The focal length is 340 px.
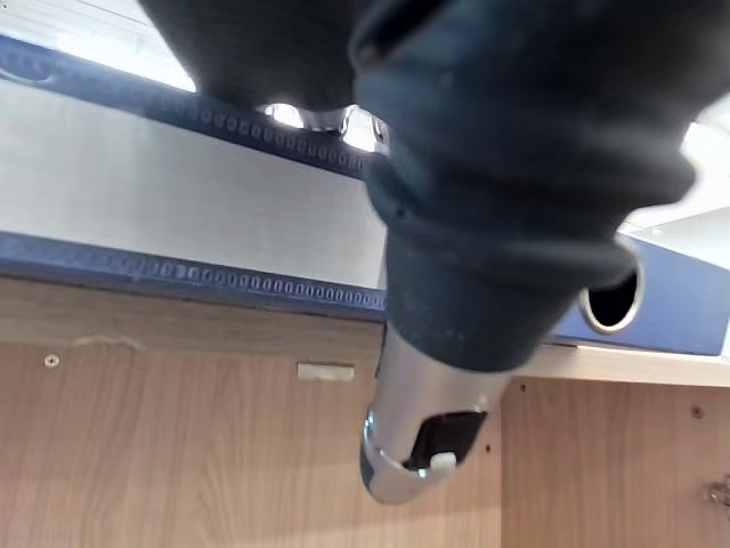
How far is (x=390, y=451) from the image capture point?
0.09m

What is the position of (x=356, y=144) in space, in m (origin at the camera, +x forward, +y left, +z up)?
(0.096, 0.005, 0.039)

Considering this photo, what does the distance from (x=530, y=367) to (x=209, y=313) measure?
0.446ft

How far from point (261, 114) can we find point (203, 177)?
22 millimetres

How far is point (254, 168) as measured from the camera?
0.09 meters

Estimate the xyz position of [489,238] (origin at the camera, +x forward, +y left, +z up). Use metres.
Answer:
(0.054, -0.018, 0.007)

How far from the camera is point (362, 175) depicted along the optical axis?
10.2 cm

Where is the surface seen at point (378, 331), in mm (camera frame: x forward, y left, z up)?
(125, -1, -17)

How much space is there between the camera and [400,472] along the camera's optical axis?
9.5cm

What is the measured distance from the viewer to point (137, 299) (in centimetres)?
10.0

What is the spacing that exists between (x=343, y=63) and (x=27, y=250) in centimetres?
8.7

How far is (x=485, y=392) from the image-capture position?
77mm

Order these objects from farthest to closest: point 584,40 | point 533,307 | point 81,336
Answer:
point 81,336, point 533,307, point 584,40

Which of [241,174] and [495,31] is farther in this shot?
[241,174]

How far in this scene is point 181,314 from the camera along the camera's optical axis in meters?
0.10

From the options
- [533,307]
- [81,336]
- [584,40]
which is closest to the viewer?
[584,40]

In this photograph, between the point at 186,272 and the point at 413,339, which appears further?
the point at 186,272

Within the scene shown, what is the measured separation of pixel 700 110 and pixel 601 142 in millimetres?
15

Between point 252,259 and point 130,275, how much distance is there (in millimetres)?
32

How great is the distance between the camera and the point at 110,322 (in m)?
0.09

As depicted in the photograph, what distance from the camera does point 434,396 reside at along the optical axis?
0.08 meters

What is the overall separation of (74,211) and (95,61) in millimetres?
35

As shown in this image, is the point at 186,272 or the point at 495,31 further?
the point at 186,272
